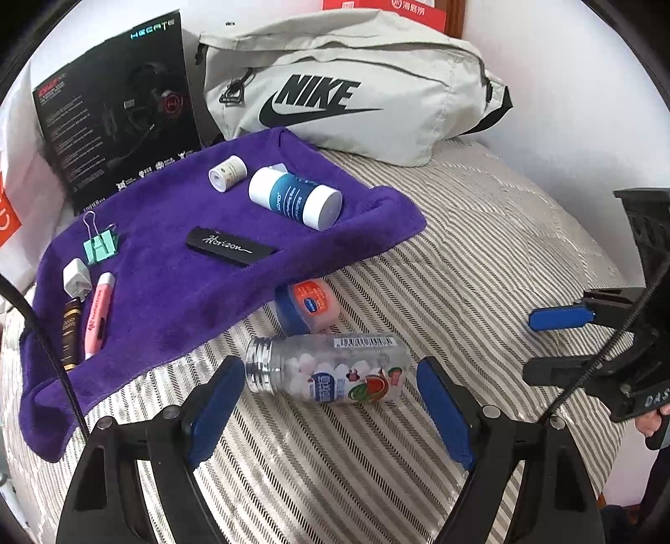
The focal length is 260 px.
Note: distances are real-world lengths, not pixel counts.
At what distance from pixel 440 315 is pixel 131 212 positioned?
32.6 centimetres

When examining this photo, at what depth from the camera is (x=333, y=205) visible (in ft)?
0.629

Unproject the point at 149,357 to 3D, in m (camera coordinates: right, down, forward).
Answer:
(-0.113, 0.042, 0.127)

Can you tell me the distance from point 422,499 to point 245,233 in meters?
0.230

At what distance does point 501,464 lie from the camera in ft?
0.148

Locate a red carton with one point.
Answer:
(422, 14)

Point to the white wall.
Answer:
[565,84]

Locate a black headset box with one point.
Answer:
(117, 109)

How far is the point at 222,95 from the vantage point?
0.773 feet

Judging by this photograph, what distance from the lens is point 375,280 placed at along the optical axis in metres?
0.185

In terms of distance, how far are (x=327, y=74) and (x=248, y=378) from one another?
0.302 m

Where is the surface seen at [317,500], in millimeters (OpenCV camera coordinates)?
(-8, 112, 103)

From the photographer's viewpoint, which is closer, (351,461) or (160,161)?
(351,461)

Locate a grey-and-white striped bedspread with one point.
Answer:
[481, 234]

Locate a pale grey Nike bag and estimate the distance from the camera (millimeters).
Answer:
(351,84), 213 millimeters

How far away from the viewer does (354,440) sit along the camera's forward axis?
0.124m

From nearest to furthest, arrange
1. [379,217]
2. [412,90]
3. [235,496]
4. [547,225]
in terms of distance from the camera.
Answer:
[235,496] < [379,217] < [412,90] < [547,225]

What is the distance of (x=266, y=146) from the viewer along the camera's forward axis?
26.2 centimetres

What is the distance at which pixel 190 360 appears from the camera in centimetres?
14.6

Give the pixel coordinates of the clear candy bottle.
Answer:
[329, 368]

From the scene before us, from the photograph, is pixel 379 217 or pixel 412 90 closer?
pixel 379 217

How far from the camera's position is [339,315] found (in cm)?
16.9

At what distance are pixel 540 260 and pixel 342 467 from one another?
10.73 inches
